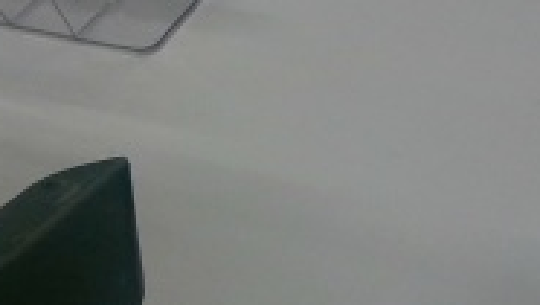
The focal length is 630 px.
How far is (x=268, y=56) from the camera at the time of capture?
27.3 cm

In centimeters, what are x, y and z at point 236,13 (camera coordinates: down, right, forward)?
(-6.5, -1.4, 29.9)

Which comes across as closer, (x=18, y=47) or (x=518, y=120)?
(x=518, y=120)

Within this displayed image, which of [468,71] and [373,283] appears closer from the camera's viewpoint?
[373,283]

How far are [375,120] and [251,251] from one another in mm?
68

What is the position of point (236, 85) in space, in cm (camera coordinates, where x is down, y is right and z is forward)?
(-2.8, -1.2, 26.6)

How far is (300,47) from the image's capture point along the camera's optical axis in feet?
0.895

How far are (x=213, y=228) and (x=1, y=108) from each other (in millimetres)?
124

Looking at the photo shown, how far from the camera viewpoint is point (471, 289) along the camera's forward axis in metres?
0.184

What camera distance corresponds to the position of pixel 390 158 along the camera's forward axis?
22.3 cm

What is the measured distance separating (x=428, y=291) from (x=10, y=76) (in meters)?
0.213

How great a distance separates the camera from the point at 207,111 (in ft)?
0.853

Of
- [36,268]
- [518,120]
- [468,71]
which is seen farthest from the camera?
[468,71]

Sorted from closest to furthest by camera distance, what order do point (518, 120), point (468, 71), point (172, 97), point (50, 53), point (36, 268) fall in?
point (36, 268) → point (518, 120) → point (468, 71) → point (172, 97) → point (50, 53)

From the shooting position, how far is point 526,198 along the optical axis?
19.8cm

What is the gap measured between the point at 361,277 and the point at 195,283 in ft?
0.174

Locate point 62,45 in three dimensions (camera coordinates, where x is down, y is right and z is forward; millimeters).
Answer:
(-50, -93, 312)

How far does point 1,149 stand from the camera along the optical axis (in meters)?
0.273

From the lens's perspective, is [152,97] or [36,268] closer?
[36,268]

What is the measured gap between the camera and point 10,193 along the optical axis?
10.08 inches

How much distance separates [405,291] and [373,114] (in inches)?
2.97

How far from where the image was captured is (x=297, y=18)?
28.7 cm
